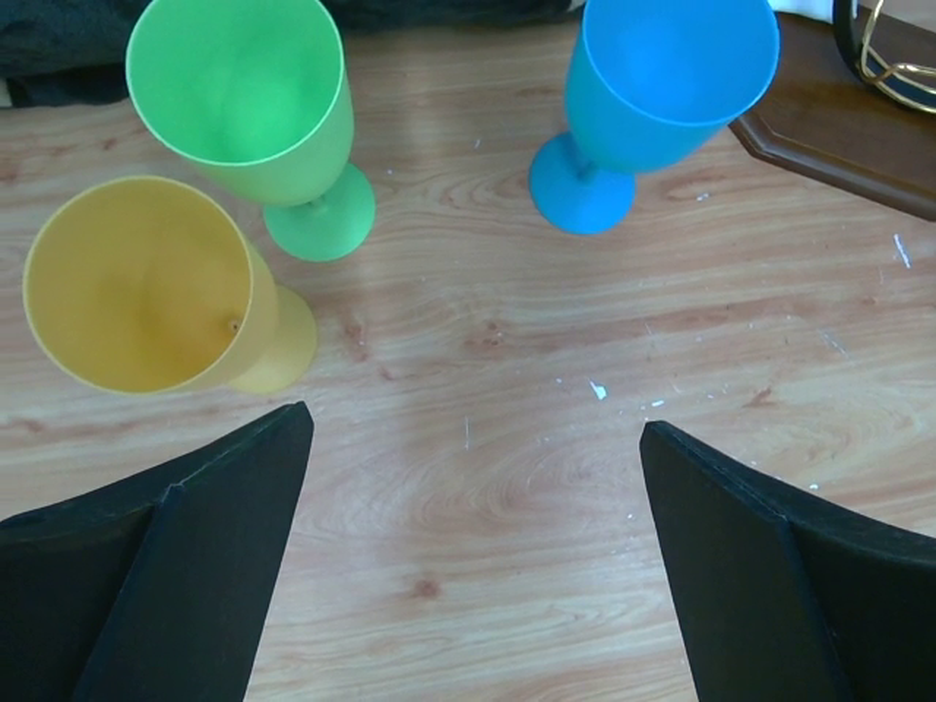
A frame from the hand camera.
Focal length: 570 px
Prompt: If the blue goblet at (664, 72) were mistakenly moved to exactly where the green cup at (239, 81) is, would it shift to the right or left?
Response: left

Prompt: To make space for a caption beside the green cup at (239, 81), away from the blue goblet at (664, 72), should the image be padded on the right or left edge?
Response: left

